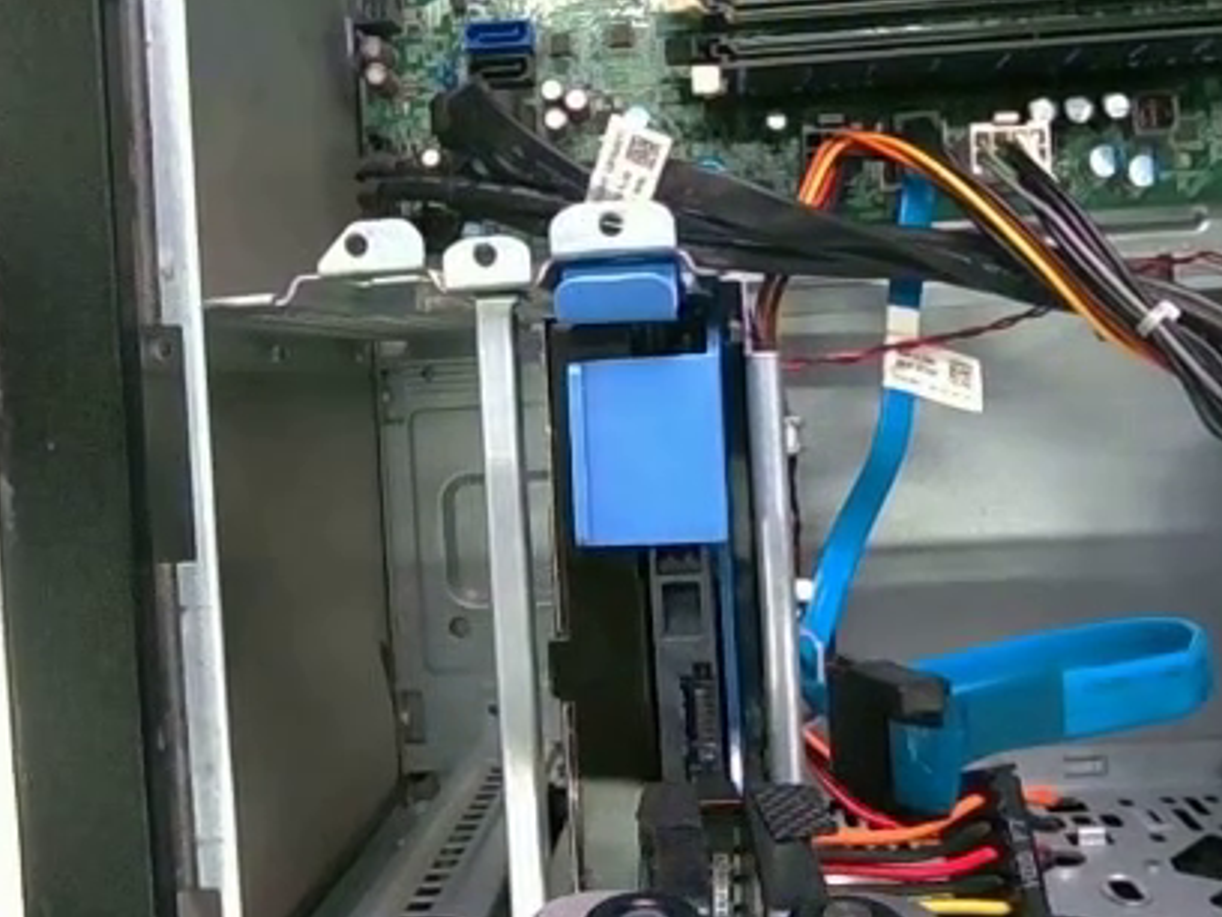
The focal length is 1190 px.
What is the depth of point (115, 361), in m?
0.154
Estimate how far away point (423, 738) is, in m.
0.321
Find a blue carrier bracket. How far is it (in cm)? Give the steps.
Pixel: (912, 726)
Edge pixels: (830, 743), (1208, 694)
Apparent size = sqrt((1208 - 830)^2 + (743 - 694)^2) = 381 px
Actual size: about 5.8 cm
Distance = focal length * actual size / apparent size = 1190 * 5.8 / 381 = 18.1 cm
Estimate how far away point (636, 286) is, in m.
0.162
